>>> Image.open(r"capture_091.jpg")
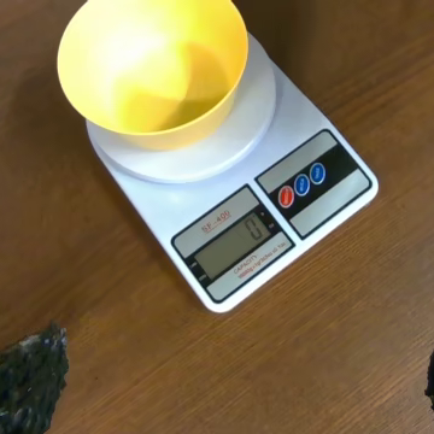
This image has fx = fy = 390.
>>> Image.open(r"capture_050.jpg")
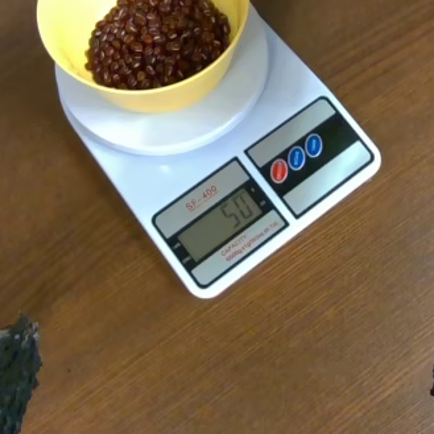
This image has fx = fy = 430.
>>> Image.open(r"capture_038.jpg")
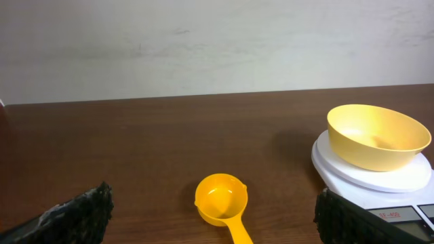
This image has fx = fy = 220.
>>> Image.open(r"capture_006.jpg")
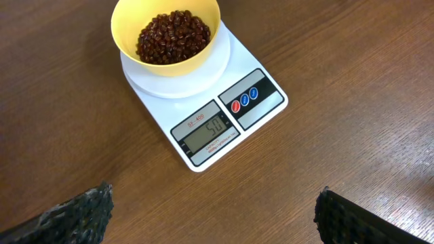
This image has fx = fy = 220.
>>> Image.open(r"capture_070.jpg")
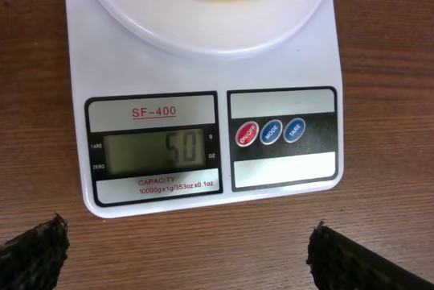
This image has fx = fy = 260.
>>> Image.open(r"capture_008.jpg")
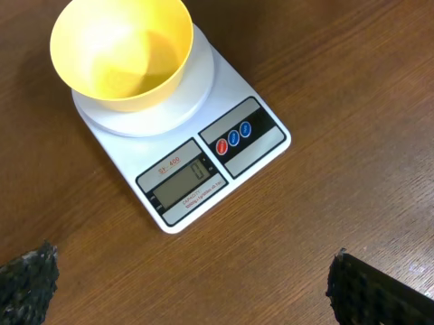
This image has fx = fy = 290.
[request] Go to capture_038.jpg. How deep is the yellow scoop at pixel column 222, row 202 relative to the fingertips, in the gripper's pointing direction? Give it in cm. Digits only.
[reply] 14.8
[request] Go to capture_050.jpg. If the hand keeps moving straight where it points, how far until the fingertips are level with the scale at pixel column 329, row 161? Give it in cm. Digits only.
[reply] 19.3
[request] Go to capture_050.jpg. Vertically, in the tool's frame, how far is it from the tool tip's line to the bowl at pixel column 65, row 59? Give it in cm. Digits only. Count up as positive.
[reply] 3.6
